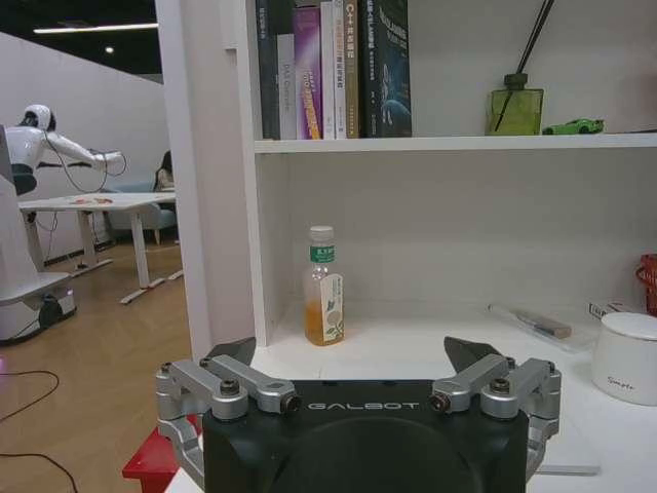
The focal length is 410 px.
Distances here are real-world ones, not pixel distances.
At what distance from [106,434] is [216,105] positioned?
1.453 meters

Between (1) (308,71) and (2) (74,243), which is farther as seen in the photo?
(2) (74,243)

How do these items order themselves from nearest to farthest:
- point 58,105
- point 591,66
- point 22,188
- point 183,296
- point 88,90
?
point 591,66
point 22,188
point 183,296
point 58,105
point 88,90

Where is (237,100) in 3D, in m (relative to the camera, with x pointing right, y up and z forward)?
(-0.195, 0.324, 0.854)

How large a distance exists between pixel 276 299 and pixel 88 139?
14.659 ft

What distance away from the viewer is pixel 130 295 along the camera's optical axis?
3171 millimetres

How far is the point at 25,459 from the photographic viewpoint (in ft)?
4.936

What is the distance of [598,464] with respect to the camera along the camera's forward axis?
0.411m

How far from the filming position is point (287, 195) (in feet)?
2.807

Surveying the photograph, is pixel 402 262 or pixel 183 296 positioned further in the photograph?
pixel 183 296

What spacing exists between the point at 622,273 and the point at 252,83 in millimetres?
820

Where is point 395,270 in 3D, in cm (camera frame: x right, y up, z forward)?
(14.5, -3.9, 89.1)

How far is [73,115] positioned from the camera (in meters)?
4.308

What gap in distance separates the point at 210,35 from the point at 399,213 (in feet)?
1.751

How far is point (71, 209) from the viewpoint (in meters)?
2.594

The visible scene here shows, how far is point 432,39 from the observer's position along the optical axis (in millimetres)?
769

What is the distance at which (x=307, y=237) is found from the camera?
89.3cm

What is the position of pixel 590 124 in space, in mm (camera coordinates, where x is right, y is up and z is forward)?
(372, 183, 571)

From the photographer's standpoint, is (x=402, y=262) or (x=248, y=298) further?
(x=248, y=298)

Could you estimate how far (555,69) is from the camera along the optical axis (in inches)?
29.94

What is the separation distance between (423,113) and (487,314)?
42.5cm

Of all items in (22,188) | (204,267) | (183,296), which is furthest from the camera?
(183,296)

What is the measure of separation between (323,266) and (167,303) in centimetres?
269.2
